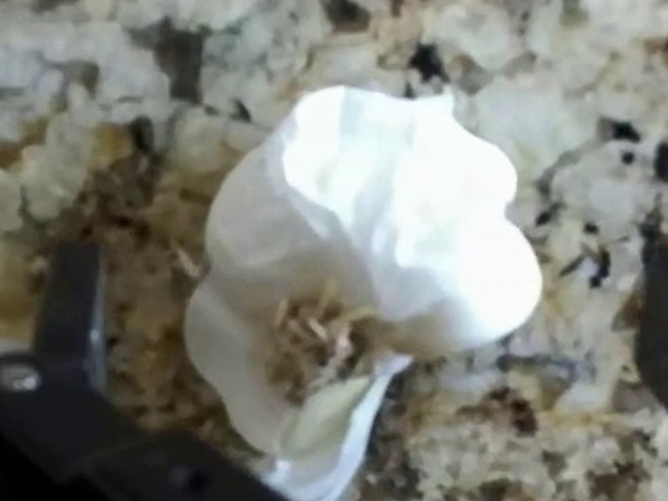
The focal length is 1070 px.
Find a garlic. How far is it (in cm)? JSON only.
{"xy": [372, 260], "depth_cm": 13.3}
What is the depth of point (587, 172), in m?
0.174
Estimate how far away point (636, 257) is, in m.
0.178
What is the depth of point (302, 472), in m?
0.160
